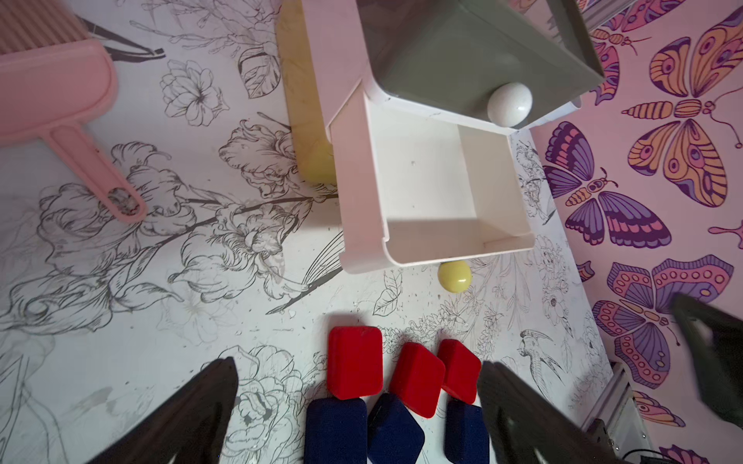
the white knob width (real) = 2.9 centimetres
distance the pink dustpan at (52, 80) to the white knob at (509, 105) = 33.6 centimetres
